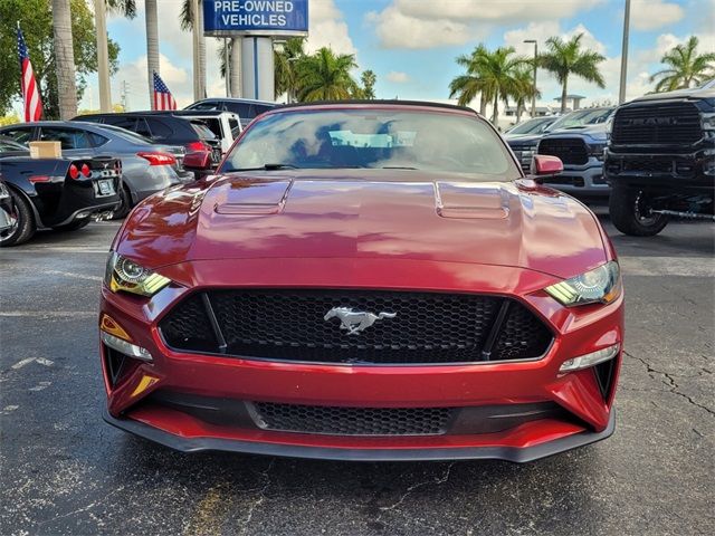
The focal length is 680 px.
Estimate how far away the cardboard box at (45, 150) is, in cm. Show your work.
Endpoints: (29, 149), (61, 149)
True span ≈ 37.0 cm
Span in pixels = 61 - 29 = 32 px
Depth = focal length × true span / span in pixels = 680 × 37.0 / 32 = 786.2 cm
